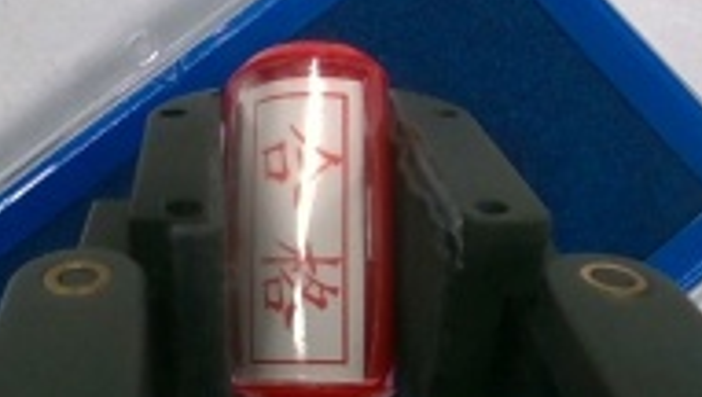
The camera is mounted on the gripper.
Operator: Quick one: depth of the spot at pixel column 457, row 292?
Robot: 8.5 cm.
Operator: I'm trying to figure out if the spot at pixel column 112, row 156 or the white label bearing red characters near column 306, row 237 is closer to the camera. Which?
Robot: The white label bearing red characters near column 306, row 237.
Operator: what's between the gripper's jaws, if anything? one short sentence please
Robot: there's a shiny cylinder with a label on it between the jaws.
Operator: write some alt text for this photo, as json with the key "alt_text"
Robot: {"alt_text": "a shiny red cylinder with a labelled side between two dark grey gripper jaws, above a blue-rimmed container"}
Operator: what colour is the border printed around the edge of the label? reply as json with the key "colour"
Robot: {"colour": "red"}
